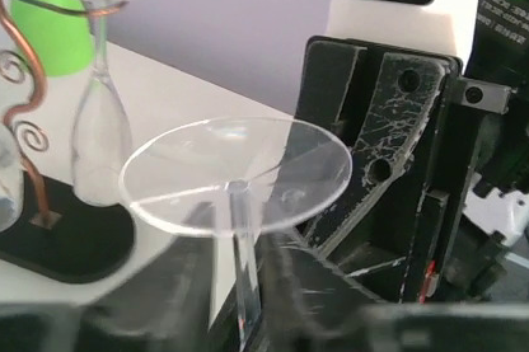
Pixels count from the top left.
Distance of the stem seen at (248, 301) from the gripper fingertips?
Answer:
Approx. 0.025 meters
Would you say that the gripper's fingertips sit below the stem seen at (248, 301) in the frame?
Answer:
No
